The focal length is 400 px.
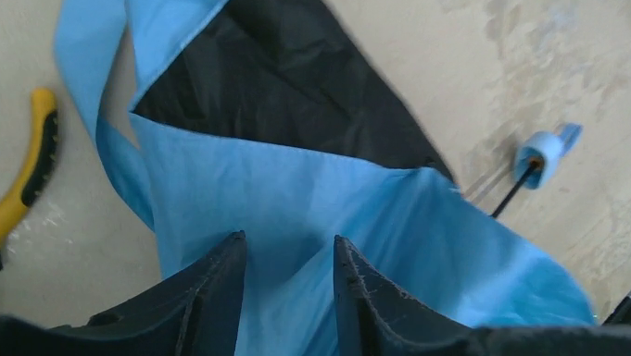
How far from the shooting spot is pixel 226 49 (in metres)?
0.150

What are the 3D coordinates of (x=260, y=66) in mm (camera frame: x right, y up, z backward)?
(-21, 44, -154)

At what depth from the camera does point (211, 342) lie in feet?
0.301

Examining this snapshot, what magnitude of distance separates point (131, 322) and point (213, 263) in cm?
4.0

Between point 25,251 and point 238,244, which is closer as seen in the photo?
point 238,244

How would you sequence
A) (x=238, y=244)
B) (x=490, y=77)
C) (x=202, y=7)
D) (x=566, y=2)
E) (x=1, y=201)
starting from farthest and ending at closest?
(x=566, y=2)
(x=490, y=77)
(x=1, y=201)
(x=202, y=7)
(x=238, y=244)

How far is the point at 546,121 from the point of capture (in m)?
0.382

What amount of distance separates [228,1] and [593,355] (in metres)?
0.155

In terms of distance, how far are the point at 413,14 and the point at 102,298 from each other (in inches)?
11.38

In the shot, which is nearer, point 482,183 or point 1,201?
point 1,201

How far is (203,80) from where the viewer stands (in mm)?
145

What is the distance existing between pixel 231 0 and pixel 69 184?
0.143 m

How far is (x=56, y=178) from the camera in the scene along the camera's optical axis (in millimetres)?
215

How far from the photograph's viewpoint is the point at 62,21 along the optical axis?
0.205m

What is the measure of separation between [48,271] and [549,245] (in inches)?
17.05

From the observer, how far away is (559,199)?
1.329 feet

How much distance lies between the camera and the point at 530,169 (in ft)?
1.153

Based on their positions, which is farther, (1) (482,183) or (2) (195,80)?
(1) (482,183)

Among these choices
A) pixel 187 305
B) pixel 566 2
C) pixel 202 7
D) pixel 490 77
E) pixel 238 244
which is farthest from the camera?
pixel 566 2

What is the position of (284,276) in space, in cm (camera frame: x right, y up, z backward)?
(-1.2, -3.8, -15.2)

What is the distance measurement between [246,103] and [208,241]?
5.3 cm

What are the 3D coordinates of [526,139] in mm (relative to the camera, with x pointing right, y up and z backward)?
(198, 37, -373)

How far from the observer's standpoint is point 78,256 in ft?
0.736
